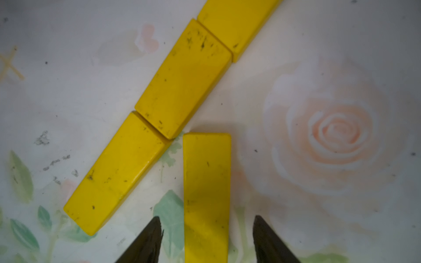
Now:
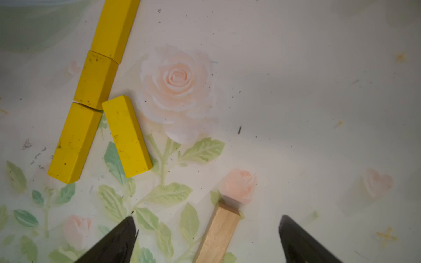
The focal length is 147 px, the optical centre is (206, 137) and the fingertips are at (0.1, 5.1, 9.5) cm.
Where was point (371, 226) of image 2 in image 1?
out of view
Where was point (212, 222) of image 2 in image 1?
out of view
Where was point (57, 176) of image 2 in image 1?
[77, 219]
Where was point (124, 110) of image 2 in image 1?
[221, 165]
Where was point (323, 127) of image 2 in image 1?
out of view
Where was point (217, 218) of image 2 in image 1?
out of view
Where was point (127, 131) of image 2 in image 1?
[213, 203]
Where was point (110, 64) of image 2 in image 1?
[225, 64]
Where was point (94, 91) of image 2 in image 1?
[178, 107]
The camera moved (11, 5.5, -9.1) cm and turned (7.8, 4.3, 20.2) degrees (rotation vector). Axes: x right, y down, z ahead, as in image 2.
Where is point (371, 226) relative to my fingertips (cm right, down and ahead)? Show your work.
In image 1: out of view, so can't triangulate
Depth ≈ 19.3 cm
Right of the camera ≈ 21.8 cm
Down from the camera ≈ 10.9 cm
Offset = (right, down, depth) - fingertips = (21.8, 10.9, 19.3) - (0.1, 5.1, 9.5) = (21.7, 5.8, 9.8) cm
Between the fingers? no
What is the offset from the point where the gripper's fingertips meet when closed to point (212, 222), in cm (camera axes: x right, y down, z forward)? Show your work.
In image 1: out of view, so can't triangulate
Depth ≈ 18.4 cm
Right of the camera ≈ 0.7 cm
Down from the camera ≈ 9.9 cm
Offset = (right, down, depth) - fingertips = (0.7, 9.9, 18.4) - (0.1, 5.1, 9.5) = (0.6, 4.8, 8.9) cm
Between the fingers? no
